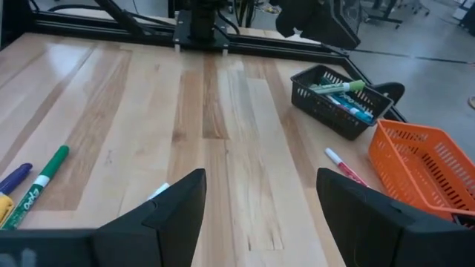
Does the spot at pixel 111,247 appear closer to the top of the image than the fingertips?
No.

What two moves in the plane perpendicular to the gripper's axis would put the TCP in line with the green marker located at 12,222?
Move the gripper 22.3 cm to the left and 10.1 cm down.

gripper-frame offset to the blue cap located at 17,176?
Using the gripper's own axes, the move from the fingertips to the blue cap located at 17,176 is 24.8 cm to the left, 7.7 cm down and 12.8 cm forward.

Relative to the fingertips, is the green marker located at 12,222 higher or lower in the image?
In the image, the green marker located at 12,222 appears lower than the fingertips.

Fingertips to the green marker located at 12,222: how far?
I estimate 26.0 cm.

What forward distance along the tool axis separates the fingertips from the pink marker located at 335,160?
22.7 cm forward.

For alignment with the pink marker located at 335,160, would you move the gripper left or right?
Hmm, right.

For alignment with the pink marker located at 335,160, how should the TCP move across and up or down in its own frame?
To line the gripper up with the pink marker located at 335,160 in its own frame, it should move 13.4 cm to the right and 10.6 cm down.

